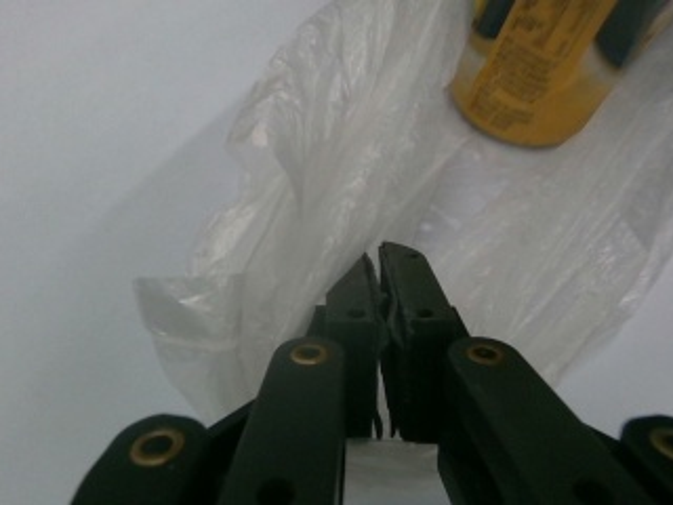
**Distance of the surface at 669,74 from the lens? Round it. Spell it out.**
Eight inches.

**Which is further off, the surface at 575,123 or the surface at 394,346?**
The surface at 575,123.

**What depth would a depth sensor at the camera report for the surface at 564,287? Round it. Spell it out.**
Six inches.

